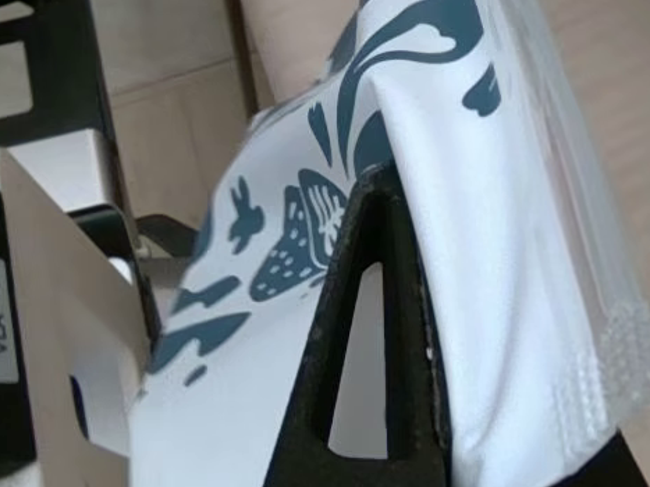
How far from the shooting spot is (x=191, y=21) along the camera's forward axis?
1.414 m

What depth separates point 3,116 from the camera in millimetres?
581

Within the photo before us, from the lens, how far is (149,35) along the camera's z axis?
141.5 centimetres

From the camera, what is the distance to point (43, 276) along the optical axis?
32.8cm

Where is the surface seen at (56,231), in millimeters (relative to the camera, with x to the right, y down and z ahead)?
(-108, -5, 362)

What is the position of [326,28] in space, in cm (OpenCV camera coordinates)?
(0.0, -10.9, 45.0)

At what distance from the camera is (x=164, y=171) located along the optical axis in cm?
133.2

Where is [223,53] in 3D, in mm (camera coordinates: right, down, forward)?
(-159, -296, 1387)

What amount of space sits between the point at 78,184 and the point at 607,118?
31.5cm

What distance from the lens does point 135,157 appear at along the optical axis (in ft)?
4.407

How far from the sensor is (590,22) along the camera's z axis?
43.6 cm

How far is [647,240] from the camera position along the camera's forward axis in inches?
15.71

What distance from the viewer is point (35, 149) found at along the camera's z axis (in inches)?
22.07
